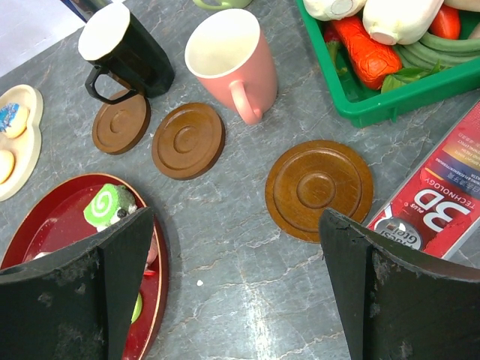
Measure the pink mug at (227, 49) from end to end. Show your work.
Actual size ≈ 11.4 cm
Edge pixels: (201, 23), (275, 97)
Size in pixels = sqrt((275 - 201)^2 + (97 - 23)^2) = 105 px
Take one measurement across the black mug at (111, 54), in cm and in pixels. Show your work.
Actual size ≈ 9.6 cm
Edge pixels: (85, 59), (159, 45)
Size in pixels = sqrt((159 - 85)^2 + (59 - 45)^2) = 75 px
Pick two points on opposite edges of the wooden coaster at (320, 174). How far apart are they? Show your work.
Actual size ≈ 10.9 cm
Edge pixels: (269, 212), (366, 165)
Size in pixels = sqrt((366 - 269)^2 + (212 - 165)^2) = 108 px
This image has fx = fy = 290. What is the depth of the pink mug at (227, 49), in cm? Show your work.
Distance from the camera = focal length * actual size / size in pixels = 290 * 11.4 / 105 = 31.5 cm
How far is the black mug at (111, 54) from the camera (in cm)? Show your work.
Distance from the camera = focal length * actual size / size in pixels = 290 * 9.6 / 75 = 37.1 cm
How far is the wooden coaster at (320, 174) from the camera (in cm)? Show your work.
Distance from the camera = focal length * actual size / size in pixels = 290 * 10.9 / 108 = 29.3 cm
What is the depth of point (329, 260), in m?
0.134
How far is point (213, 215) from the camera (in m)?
0.354
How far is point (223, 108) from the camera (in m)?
0.395
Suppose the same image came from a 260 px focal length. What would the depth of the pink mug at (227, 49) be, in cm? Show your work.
Distance from the camera = focal length * actual size / size in pixels = 260 * 11.4 / 105 = 28.2 cm
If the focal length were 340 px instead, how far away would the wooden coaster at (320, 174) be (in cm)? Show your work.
Distance from the camera = focal length * actual size / size in pixels = 340 * 10.9 / 108 = 34.3 cm
